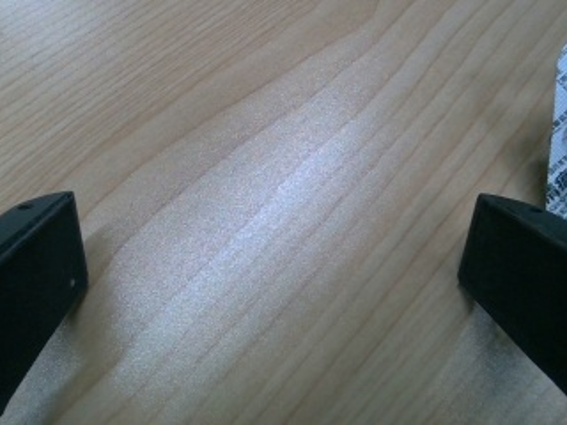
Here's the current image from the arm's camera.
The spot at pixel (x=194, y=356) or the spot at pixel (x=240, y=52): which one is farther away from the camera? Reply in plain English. Between the spot at pixel (x=194, y=356) and the spot at pixel (x=240, y=52), the greater distance from the camera belongs to the spot at pixel (x=240, y=52).
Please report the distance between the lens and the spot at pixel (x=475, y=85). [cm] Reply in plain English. The scene depth at the spot at pixel (x=475, y=85) is 12.8 cm.
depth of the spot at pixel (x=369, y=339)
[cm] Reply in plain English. From where the picture was taken, the spot at pixel (x=369, y=339) is about 9.5 cm away.
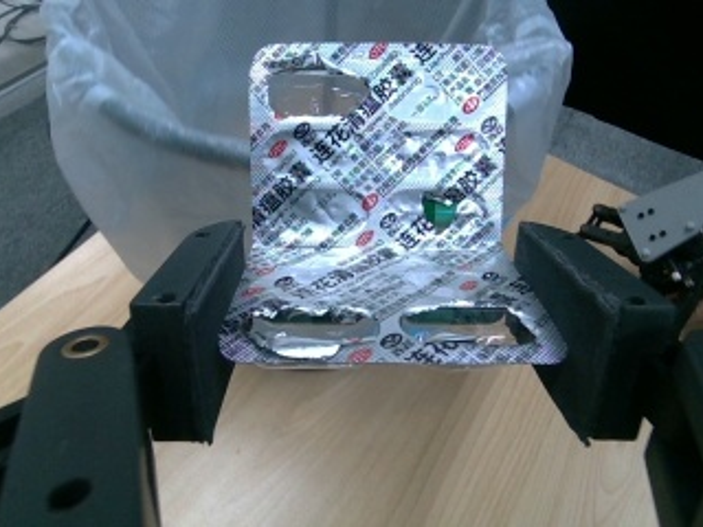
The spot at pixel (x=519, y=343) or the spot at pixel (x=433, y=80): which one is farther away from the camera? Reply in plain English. Between the spot at pixel (x=519, y=343) and the spot at pixel (x=433, y=80), the greater distance from the camera belongs to the spot at pixel (x=433, y=80).
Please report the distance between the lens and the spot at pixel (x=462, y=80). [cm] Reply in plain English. The scene depth at the spot at pixel (x=462, y=80) is 12.3 cm.
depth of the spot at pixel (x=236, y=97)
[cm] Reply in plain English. From where the picture was taken, the spot at pixel (x=236, y=97) is about 37.3 cm away.
